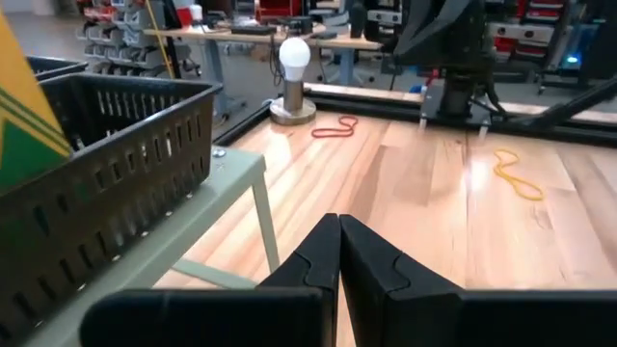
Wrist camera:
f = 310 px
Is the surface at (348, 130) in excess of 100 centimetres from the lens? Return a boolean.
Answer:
False
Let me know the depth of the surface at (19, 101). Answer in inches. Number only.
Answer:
3.8
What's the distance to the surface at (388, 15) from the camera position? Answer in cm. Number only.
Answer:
31.7
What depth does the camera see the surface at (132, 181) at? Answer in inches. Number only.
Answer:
4.9
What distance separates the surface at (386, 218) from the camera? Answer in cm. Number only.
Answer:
38.4
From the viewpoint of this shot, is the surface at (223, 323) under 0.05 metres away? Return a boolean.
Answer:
True
